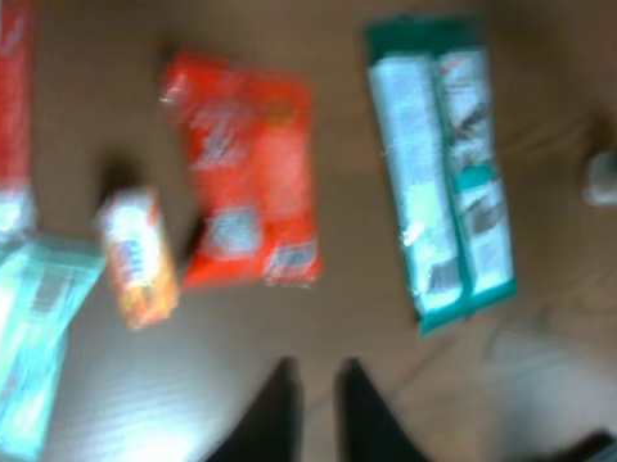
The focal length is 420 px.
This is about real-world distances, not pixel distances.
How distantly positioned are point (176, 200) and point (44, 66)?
11.9 centimetres

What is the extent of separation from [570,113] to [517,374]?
327 mm

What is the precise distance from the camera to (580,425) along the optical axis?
54.5 centimetres

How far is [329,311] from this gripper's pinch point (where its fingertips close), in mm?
279

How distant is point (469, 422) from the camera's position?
17.89 inches

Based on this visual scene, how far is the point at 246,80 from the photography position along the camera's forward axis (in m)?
0.31

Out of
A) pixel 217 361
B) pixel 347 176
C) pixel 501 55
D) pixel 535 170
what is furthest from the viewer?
pixel 535 170

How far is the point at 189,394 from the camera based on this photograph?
320 mm

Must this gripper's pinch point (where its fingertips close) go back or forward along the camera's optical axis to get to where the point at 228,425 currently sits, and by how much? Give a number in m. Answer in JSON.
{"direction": "back", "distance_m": 0.031}

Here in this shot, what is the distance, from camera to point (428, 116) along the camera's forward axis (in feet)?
1.29

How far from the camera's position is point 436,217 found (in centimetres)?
40.1

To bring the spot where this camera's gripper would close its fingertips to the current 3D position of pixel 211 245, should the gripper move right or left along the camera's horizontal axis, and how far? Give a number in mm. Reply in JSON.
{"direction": "left", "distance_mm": 66}

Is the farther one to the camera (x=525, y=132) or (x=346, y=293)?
(x=525, y=132)

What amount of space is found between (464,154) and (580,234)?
23.8cm

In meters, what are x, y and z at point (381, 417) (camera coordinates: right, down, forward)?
(0.012, 0.030, 0.066)

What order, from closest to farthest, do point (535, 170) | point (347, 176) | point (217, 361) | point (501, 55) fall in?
point (217, 361) < point (347, 176) < point (501, 55) < point (535, 170)

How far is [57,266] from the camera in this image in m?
0.27

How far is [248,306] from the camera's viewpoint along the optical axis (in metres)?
0.34

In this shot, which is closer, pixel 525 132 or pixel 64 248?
pixel 64 248

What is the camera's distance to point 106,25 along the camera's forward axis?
285mm

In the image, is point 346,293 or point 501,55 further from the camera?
point 501,55

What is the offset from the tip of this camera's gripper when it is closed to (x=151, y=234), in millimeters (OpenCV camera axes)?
(-96, -32, 160)

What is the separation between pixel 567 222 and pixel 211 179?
45.6 cm

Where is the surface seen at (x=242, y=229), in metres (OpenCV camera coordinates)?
(-0.045, -0.001, 0.288)

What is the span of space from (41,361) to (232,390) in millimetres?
138

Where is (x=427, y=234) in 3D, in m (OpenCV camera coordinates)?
(0.114, 0.003, 0.398)

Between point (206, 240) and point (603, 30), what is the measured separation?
0.59 meters
